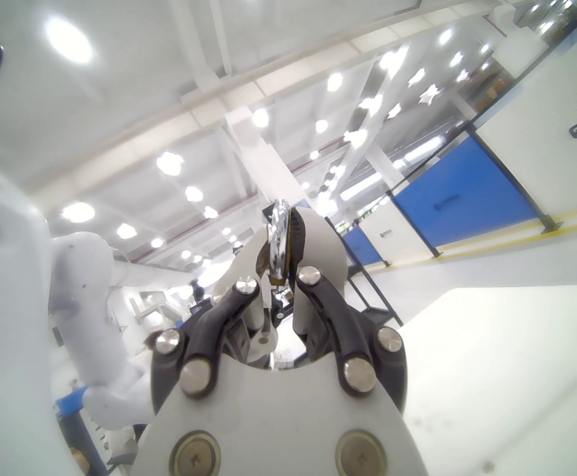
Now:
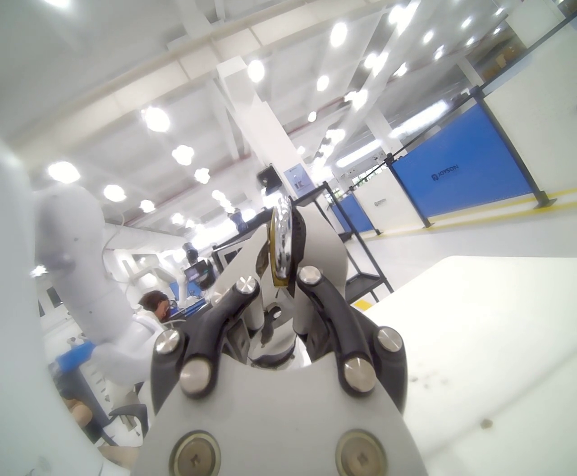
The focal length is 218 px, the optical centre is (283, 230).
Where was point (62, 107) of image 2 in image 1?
[82, 153]
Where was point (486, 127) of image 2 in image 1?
[482, 157]
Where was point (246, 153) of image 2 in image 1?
[253, 192]
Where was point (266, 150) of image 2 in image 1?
[272, 187]
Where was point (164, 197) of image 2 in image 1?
[173, 234]
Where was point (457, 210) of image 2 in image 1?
[465, 238]
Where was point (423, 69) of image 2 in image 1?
[417, 107]
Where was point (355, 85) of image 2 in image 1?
[353, 125]
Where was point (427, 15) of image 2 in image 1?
[416, 58]
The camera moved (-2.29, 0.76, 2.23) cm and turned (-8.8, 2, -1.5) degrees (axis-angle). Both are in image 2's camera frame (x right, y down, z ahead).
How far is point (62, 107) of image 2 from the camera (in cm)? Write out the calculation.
In image 1: (82, 153)
Lens distortion: too large to triangulate
Depth by eye ≈ 248.5 cm
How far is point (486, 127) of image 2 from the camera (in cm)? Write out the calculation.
In image 1: (482, 157)
Lens distortion: too large to triangulate
Depth by eye ≈ 181.0 cm
